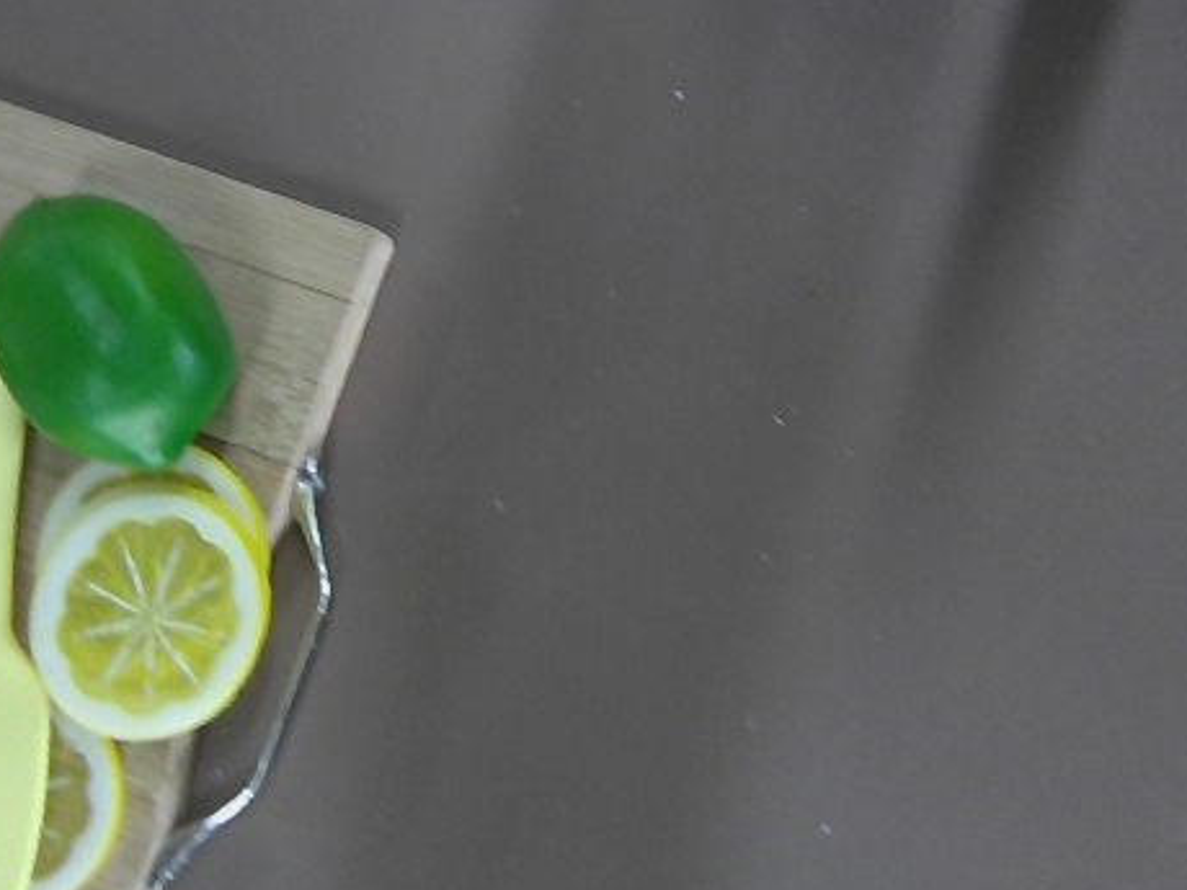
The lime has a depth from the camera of 27cm.
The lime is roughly 7cm across.
